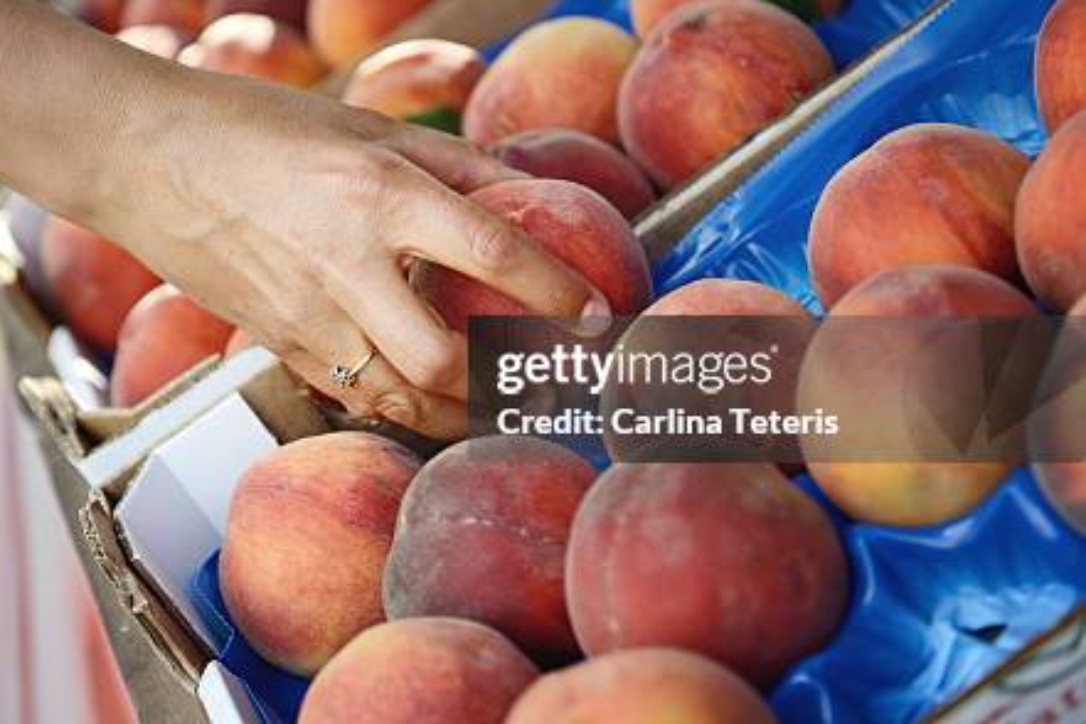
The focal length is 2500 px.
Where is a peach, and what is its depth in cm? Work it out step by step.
Location: (705, 565)
Endpoints: (570, 545), (848, 587)
Span in the image = √((848 - 570)² + (587 - 545)²) = 281 px
True span ≈ 7.0 cm
Depth = focal length × true span / span in the image = 2500 × 7.0 / 281 = 62.3 cm
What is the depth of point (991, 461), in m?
0.613
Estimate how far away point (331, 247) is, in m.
0.698
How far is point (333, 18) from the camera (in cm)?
107.3
